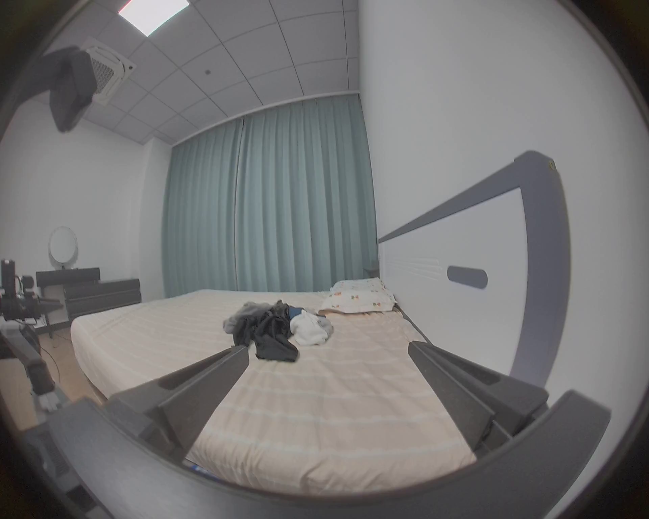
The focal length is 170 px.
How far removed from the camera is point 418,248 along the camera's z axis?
2.042ft

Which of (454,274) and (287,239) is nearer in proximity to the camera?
(454,274)

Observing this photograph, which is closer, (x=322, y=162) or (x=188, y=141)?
(x=322, y=162)

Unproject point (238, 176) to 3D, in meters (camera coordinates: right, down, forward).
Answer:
(-1.131, -1.096, 2.055)

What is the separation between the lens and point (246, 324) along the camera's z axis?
70.3cm

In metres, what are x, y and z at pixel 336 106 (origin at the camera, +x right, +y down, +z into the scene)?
(0.164, -2.006, 1.850)

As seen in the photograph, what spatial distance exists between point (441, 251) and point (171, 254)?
3357 mm

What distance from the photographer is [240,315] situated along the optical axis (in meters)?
0.762

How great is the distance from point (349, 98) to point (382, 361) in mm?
2824

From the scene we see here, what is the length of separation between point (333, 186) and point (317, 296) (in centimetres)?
124.3

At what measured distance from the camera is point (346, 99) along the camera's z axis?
1.825 m

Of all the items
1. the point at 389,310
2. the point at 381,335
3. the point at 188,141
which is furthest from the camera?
the point at 188,141

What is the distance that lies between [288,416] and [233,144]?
293.3 centimetres

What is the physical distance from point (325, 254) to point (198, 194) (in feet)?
6.842

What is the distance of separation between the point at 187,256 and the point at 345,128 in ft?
9.242

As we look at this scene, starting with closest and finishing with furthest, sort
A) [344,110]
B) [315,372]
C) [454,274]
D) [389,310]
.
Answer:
[454,274] < [315,372] < [389,310] < [344,110]

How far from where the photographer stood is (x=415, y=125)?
501mm

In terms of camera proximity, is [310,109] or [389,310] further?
[310,109]

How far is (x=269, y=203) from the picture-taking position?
6.569 ft

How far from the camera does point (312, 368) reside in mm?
467

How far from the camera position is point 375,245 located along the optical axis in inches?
73.75

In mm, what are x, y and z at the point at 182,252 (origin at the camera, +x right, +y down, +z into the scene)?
(-2176, -102, 2239)

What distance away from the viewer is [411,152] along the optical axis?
23.25 inches
